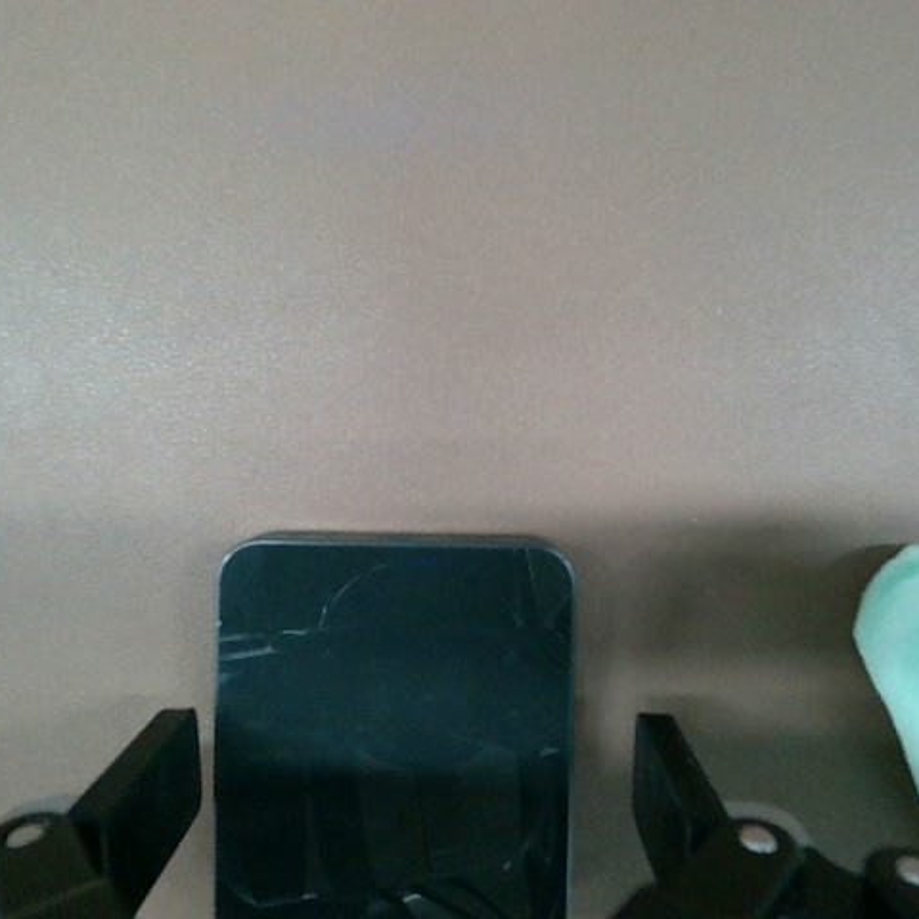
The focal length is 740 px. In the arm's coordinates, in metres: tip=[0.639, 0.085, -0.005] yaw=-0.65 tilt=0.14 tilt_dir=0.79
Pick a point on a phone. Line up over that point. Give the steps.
Phone: at (395, 724)
Where the gripper would land: (423, 732)
Offset right in the image ≈ -0.006 m
Offset up in the image ≈ 0.006 m
Image right, in the arm's axes = (cos(yaw), sin(yaw)) = (cos(-0.65), sin(-0.65)) = (0.796, -0.605)
Image up, in the arm's axes = (-sin(yaw), cos(yaw)) = (0.605, 0.796)
Move = offset right · image right + offset up · image up = -0.006 · (0.796, -0.605) + 0.006 · (0.605, 0.796) = (-0.001, 0.008) m
Target = tip + move = (0.639, 0.085) + (-0.001, 0.008) = (0.638, 0.093) m
Distance to move = √((-0.001)² + 0.008²) = 0.008 m
Lined up already (within 0.02 m)? 0.008 < 0.02, so yes
